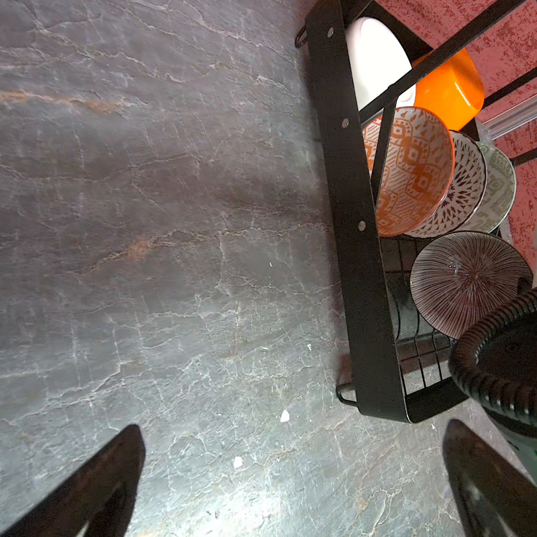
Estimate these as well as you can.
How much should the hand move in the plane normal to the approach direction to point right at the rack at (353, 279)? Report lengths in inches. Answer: 2.2 in to the right / 1.7 in down.
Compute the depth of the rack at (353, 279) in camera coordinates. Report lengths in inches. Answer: 10.7 in.
